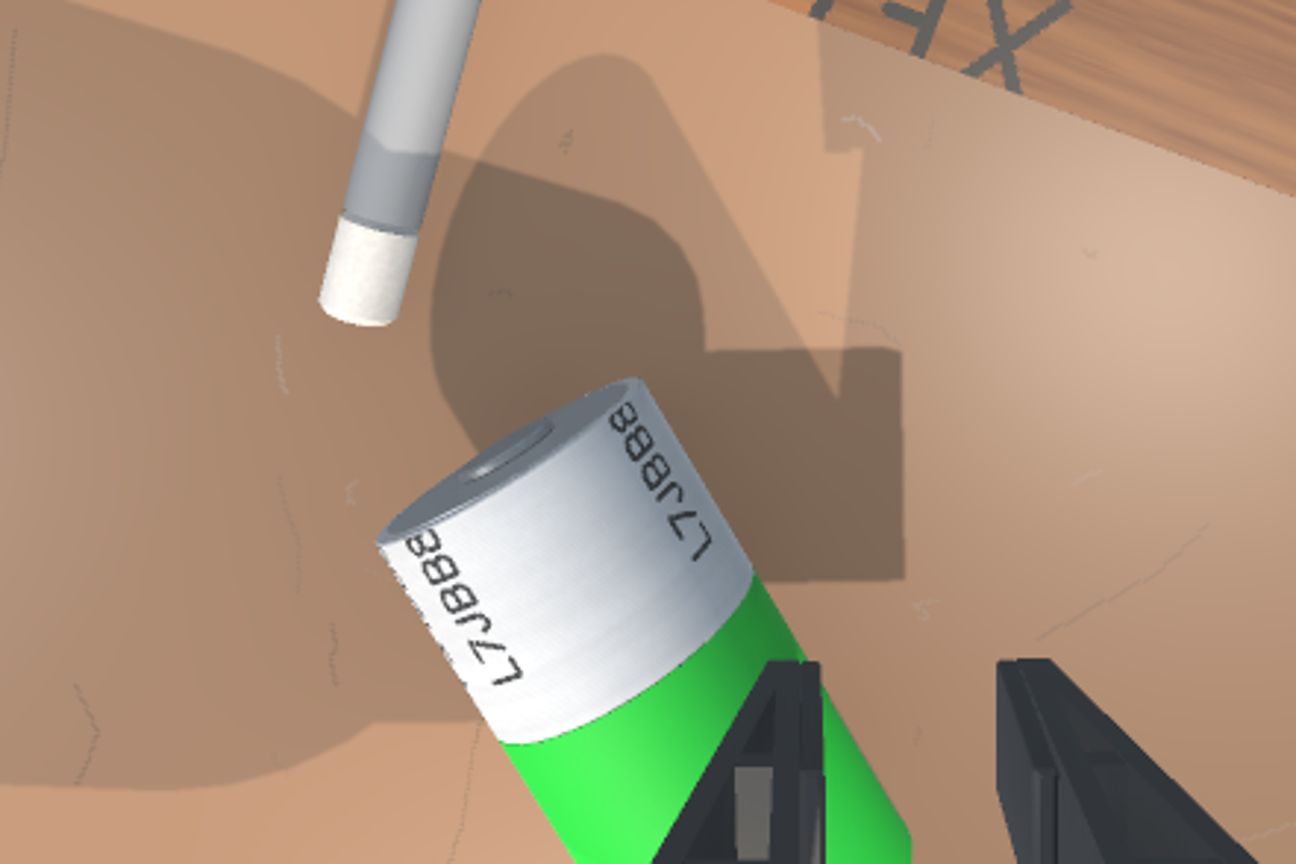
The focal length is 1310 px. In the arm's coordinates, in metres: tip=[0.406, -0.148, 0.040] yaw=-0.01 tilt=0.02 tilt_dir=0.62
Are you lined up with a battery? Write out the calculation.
Battery: pixel (624, 648)
Going straight down, the gripper lands at: (872, 555)
Offset right in the image: about -0.027 m
Offset up in the image: about 0.003 m
Image right, in the arm's axes = (cos(yaw), sin(yaw)) = (cos(-0.01), sin(-0.01)) = (1.000, -0.010)
Image up, in the arm's axes = (-sin(yaw), cos(yaw)) = (0.010, 1.000)
Move = offset right * image right + offset up * image up = -0.027 * (1.000, -0.010) + 0.003 * (0.010, 1.000) = (-0.027, 0.003) m
Target = tip + move = (0.406, -0.148) + (-0.027, 0.003) = (0.379, -0.145) m
Length of the move = sqrt((-0.027)^2 + 0.003^2) = 0.027 m
Lined up (within 0.02 m)? 0.027 >= 0.02, so no
